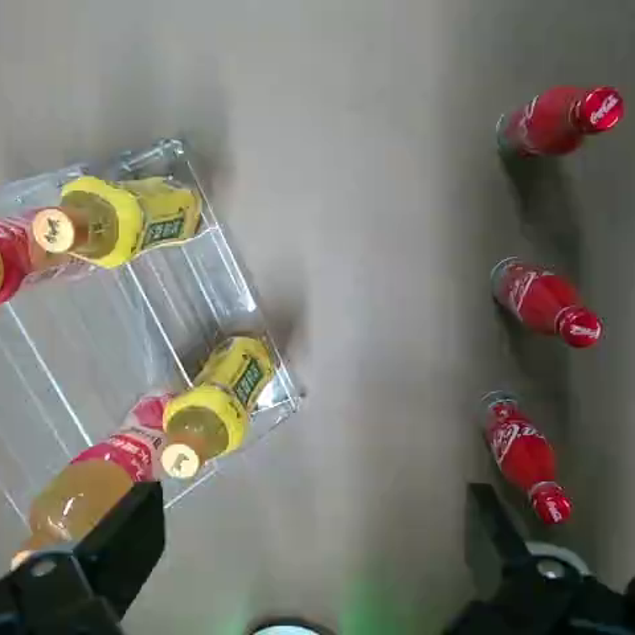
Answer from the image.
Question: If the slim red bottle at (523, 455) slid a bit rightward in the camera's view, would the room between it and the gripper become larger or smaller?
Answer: larger

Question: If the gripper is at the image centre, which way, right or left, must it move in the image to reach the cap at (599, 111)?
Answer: right

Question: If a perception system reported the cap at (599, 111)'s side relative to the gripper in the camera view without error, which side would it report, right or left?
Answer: right

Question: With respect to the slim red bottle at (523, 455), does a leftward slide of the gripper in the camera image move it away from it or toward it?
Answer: away from it

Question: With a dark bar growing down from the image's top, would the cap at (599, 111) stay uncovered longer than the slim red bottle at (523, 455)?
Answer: no

